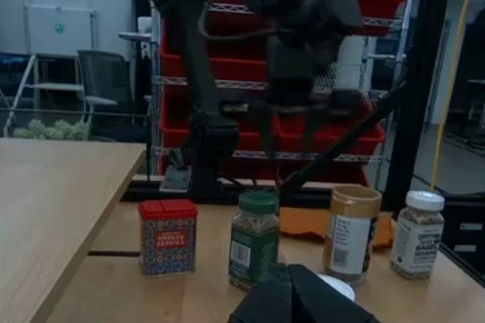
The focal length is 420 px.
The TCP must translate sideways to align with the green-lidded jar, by 0.7cm left.
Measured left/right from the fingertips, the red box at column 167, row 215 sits 10.9cm left.
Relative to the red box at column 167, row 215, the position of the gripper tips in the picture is lower.
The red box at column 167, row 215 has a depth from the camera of 47.9cm.
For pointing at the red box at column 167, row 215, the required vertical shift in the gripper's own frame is down.
